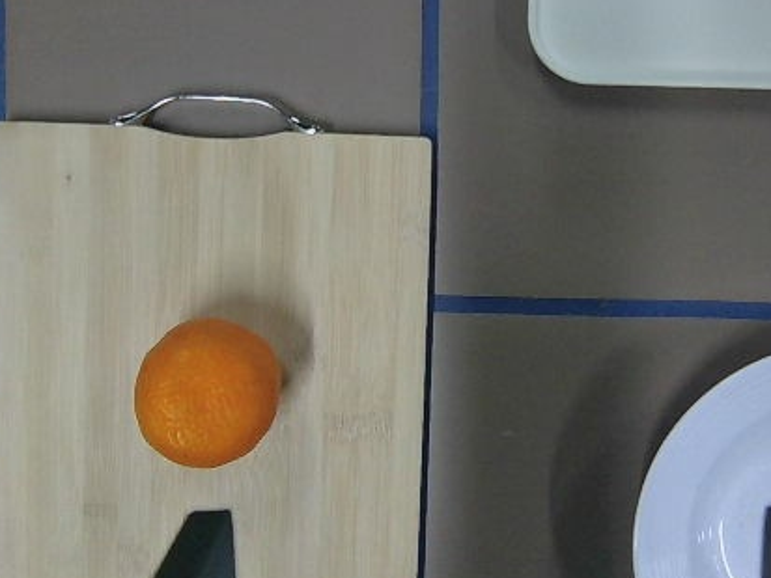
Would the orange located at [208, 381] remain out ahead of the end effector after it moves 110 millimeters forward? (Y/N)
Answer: Y
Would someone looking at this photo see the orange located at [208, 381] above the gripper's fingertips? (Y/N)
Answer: Y
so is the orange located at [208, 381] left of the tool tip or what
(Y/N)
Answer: Y
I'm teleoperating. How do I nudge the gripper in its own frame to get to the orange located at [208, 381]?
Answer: left by 118 millimeters, down by 48 millimeters and forward by 251 millimeters
